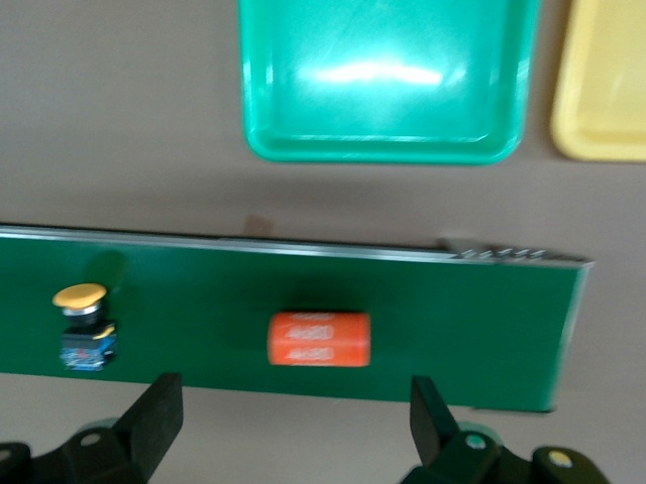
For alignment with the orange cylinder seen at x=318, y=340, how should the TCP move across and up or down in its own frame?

right 0.6 cm, then down 3.3 cm

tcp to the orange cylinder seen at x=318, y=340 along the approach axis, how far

14.1 cm

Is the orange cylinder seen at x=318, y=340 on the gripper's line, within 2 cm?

no

